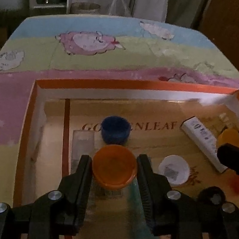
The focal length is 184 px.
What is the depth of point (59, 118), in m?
0.200
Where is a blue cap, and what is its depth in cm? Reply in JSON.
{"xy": [116, 129], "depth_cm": 18.6}
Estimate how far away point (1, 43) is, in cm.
140.4
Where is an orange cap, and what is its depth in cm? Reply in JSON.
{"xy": [114, 171], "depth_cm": 11.2}
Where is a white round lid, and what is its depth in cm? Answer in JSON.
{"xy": [174, 168], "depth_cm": 16.4}
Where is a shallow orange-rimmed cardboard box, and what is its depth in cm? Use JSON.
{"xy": [135, 84], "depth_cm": 21.9}
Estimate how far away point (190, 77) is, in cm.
30.1
